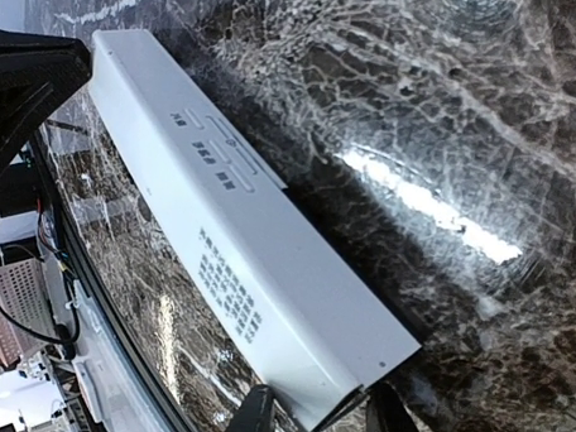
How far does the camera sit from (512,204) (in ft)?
0.22

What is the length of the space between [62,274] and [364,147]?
0.50 m

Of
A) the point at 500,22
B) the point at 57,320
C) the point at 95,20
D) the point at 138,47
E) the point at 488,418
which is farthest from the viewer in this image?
the point at 57,320

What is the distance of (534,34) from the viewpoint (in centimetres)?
5.6

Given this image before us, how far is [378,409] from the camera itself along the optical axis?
82mm

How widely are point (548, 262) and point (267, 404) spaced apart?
0.06 metres

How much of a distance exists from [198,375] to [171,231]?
4.67 inches

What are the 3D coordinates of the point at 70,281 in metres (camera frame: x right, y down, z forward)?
(-0.263, 0.081, 0.475)

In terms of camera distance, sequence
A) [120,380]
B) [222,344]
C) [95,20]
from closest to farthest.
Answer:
[222,344], [95,20], [120,380]

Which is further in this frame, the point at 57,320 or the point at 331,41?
the point at 57,320

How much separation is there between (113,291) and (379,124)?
276mm

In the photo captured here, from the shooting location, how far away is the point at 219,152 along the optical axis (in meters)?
0.11

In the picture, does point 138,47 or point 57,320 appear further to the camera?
point 57,320

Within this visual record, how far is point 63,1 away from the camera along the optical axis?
0.28m

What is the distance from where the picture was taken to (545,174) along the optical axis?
0.06 metres

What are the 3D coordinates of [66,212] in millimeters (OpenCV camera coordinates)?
(-225, 0, 402)

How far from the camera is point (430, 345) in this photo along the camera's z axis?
8.9 centimetres

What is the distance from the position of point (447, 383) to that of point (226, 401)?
5.01 inches

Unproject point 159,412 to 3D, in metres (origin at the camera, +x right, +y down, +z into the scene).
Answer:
(-0.099, 0.151, 0.300)

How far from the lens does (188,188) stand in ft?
0.34

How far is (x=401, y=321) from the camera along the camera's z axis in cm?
9.3

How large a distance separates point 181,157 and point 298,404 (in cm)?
6.5

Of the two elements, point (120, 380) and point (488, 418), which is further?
point (120, 380)
